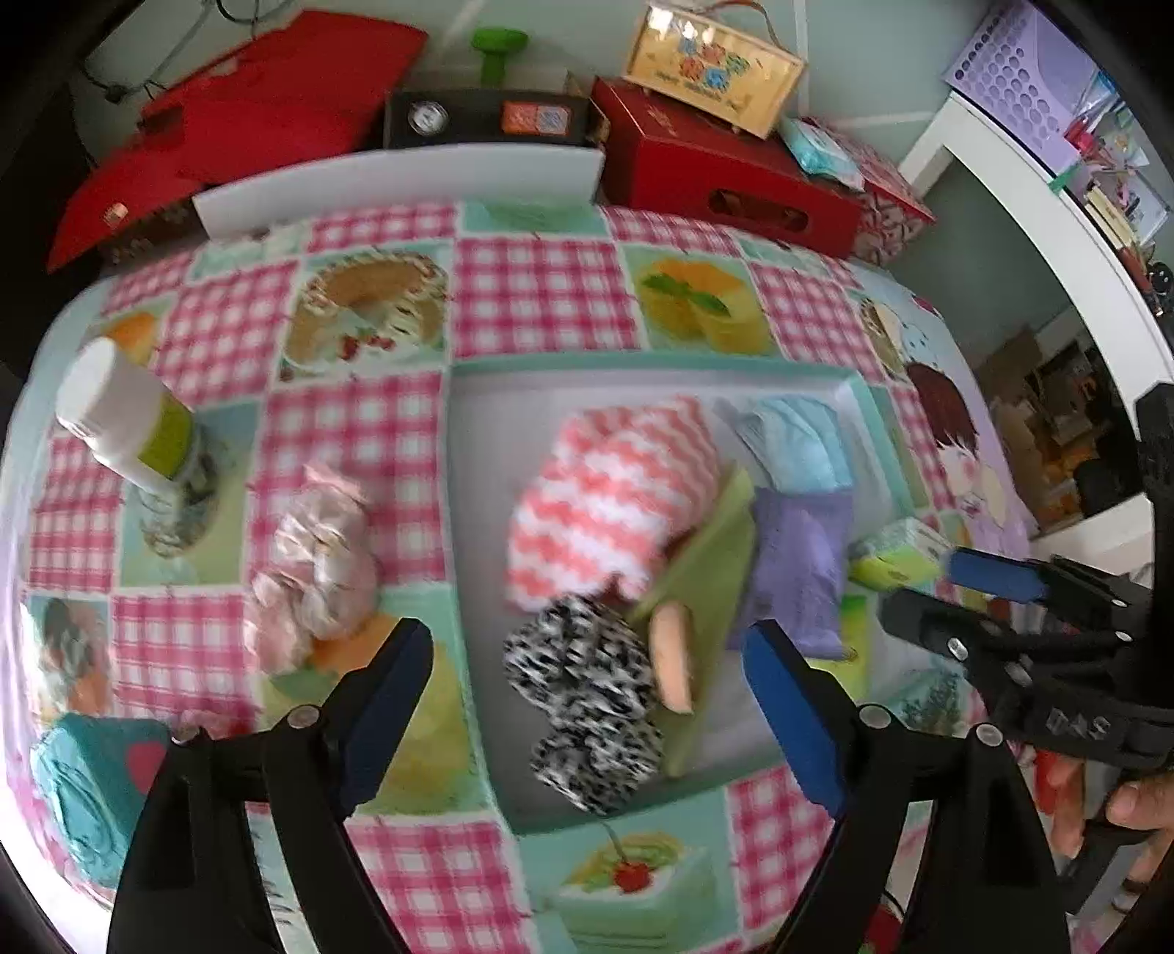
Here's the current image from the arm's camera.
the pink-and-white fluffy cloth at (629,478) breadth (m) = 0.09
